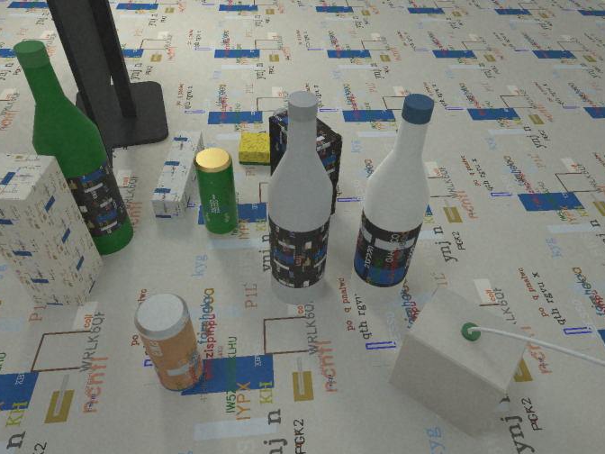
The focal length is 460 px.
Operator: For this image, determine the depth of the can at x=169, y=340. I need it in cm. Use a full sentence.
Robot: The depth at the can at x=169, y=340 is 47.1 centimetres.
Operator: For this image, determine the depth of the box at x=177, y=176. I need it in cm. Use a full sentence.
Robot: The depth at the box at x=177, y=176 is 76.6 centimetres.
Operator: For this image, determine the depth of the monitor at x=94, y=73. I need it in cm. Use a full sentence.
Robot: The depth at the monitor at x=94, y=73 is 68.4 centimetres.
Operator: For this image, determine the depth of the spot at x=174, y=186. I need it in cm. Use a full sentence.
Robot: The depth at the spot at x=174, y=186 is 74.7 centimetres.
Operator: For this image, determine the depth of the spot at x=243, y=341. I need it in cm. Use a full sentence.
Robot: The depth at the spot at x=243, y=341 is 60.3 centimetres.
